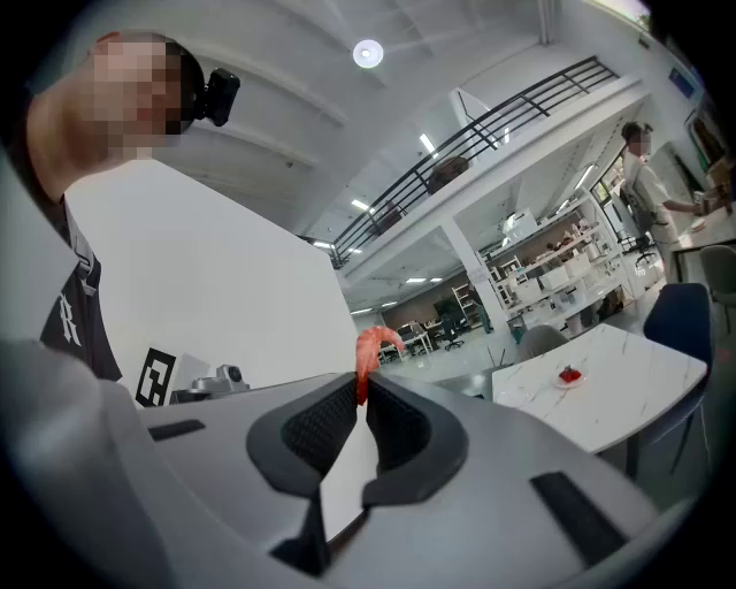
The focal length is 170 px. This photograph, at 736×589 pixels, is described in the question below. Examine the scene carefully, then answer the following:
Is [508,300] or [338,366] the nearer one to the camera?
[338,366]

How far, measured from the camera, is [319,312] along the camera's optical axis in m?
1.17

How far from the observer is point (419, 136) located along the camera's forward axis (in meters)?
3.19

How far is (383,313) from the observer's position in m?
6.57

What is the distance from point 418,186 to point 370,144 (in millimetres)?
1654

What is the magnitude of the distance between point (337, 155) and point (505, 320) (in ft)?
14.91

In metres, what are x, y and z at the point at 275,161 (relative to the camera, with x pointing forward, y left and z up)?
(3.060, 2.032, 2.911)

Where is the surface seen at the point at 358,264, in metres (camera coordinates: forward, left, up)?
(3.575, 0.178, 0.589)

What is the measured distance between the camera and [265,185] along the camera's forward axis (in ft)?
11.39

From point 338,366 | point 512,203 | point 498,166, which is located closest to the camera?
point 338,366

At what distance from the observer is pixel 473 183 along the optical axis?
209.9 cm

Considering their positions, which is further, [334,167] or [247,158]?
[334,167]

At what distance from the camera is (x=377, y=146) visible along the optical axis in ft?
10.74

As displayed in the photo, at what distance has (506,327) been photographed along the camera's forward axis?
202.0 centimetres

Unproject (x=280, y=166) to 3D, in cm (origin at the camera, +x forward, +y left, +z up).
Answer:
(319.6, 197.3, 287.1)

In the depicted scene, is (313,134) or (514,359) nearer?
(514,359)

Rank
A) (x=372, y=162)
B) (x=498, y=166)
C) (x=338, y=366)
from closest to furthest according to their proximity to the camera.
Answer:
(x=338, y=366), (x=498, y=166), (x=372, y=162)

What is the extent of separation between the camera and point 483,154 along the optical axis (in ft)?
6.82

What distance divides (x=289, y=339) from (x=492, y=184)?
10.045 ft

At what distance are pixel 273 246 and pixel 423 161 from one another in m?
3.14

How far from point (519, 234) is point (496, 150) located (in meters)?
1.29

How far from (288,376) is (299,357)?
0.13m

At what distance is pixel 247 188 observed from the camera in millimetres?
3320
